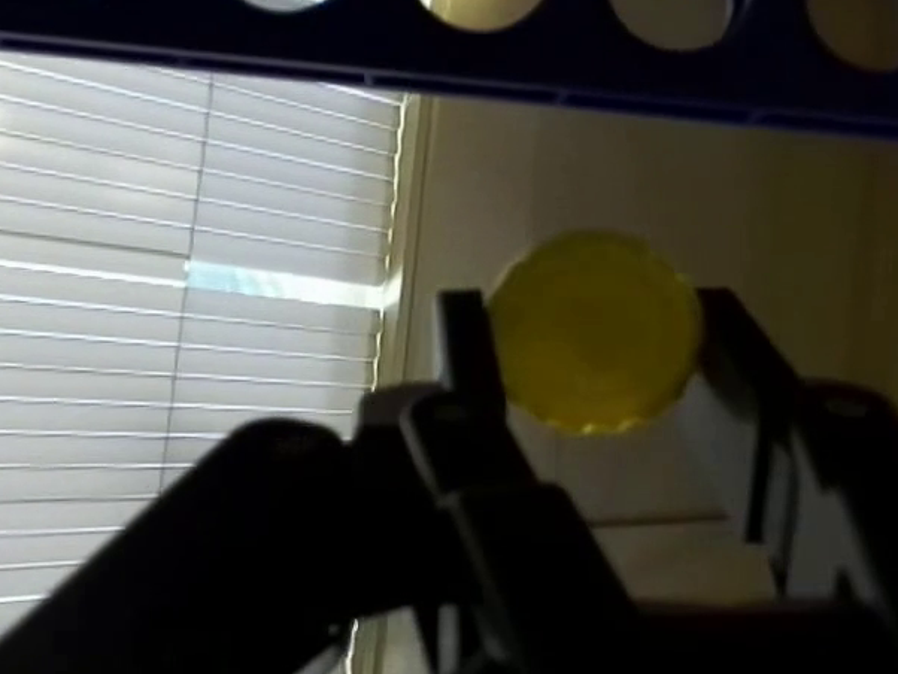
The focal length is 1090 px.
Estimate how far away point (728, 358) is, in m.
0.145
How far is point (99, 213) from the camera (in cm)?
71.4
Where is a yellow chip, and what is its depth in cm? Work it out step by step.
Position in the image: (597, 319)
Endpoints: (572, 232), (624, 428)
Size in pixels = √((624 - 572)² + (428 - 232)²) = 203 px
Physical size ≈ 2.9 cm
Distance from the camera = focal length × physical size / size in pixels = 1090 × 2.9 / 203 = 15.6 cm
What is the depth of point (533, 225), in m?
0.935
